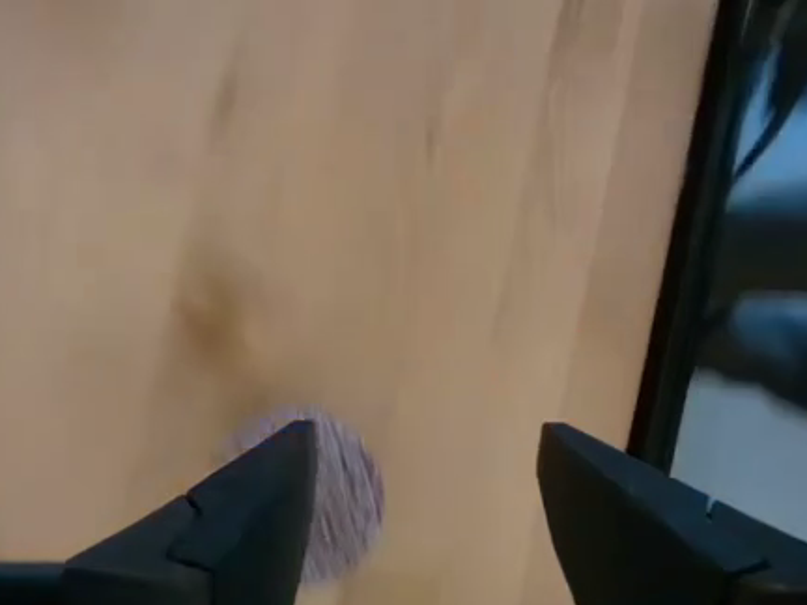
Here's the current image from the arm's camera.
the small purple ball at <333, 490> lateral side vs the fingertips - Left.
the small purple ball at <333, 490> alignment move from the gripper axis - 24 mm to the left and 71 mm down.
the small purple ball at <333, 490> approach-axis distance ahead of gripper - 93 mm.
